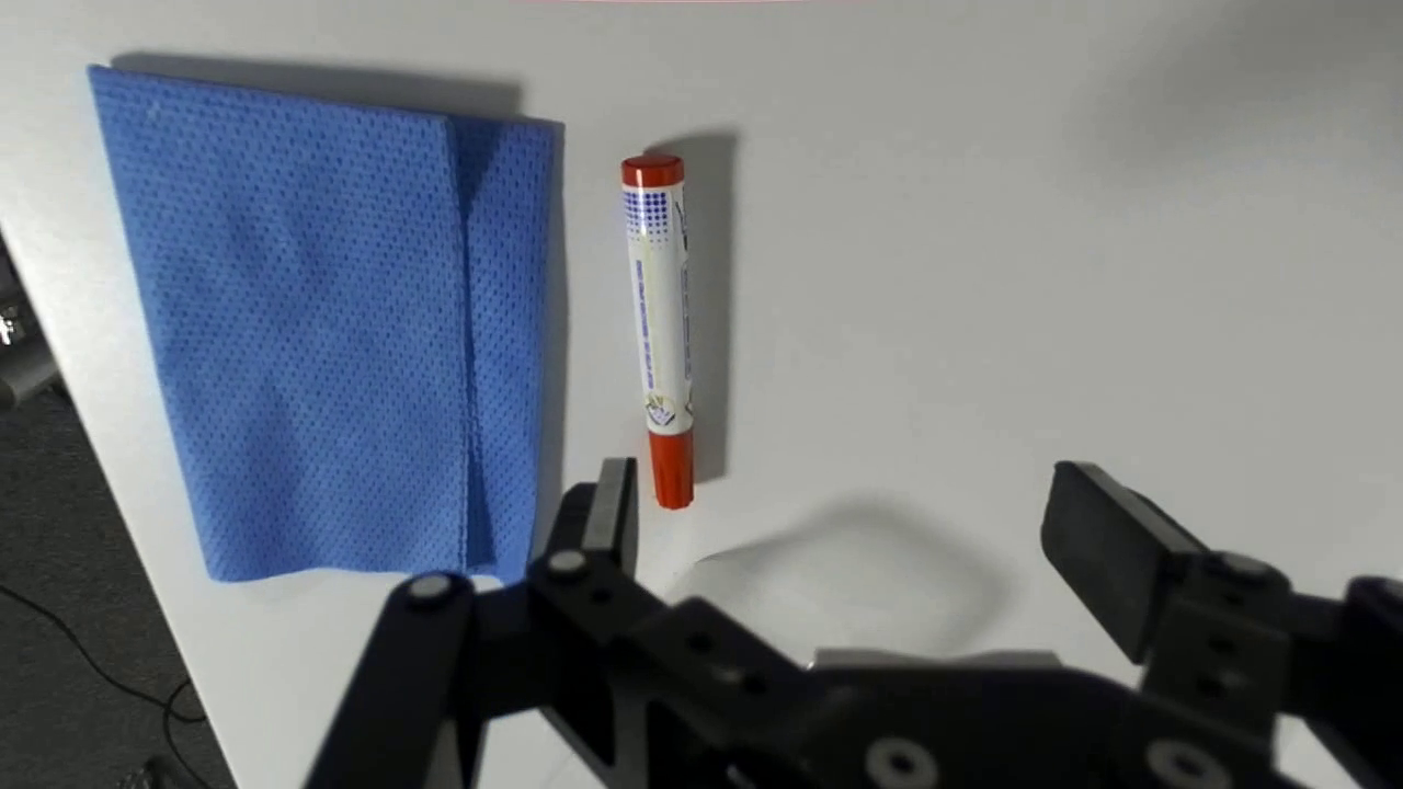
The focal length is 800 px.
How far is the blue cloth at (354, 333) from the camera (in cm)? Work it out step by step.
Actual size: about 13.0 cm
Endpoints: (147, 323), (541, 343)
Size in pixels = sqrt((541 - 147)^2 + (343 - 323)^2) = 395 px
Depth = focal length * actual size / size in pixels = 800 * 13.0 / 395 = 26.3 cm
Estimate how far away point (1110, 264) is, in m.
0.285
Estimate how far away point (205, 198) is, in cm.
24.7
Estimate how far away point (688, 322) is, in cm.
28.0
